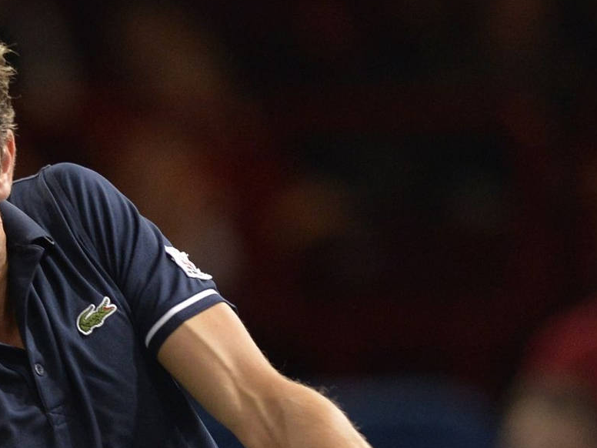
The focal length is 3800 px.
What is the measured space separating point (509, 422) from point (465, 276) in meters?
5.16

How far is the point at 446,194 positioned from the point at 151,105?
161 centimetres

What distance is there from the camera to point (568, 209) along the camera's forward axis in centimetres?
2004

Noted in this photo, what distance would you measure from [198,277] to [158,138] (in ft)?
36.5

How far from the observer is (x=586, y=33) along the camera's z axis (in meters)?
20.8

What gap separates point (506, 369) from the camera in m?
19.3

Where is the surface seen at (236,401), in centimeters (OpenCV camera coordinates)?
(-12, 34, 739)

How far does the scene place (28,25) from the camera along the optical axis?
20.2m

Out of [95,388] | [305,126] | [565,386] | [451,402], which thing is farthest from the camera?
[305,126]

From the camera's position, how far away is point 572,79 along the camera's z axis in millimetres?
20707

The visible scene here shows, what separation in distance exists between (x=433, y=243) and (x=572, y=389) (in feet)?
19.0

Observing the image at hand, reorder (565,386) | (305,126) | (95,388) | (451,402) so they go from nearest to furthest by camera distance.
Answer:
(95,388) → (565,386) → (451,402) → (305,126)

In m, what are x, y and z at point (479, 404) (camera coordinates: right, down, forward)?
(0.90, 0.90, 18.86)

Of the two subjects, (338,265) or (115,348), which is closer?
(115,348)

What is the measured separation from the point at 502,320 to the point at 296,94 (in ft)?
7.59

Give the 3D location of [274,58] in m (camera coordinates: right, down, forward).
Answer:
(-0.14, -0.94, 21.66)

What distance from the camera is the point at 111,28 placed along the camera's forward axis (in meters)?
21.1

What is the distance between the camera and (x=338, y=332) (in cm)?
1915

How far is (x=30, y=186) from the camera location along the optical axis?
784cm

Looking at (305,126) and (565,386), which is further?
(305,126)

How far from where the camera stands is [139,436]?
7.26 meters

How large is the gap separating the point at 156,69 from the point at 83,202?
12738 mm

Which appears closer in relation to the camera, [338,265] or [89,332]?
[89,332]
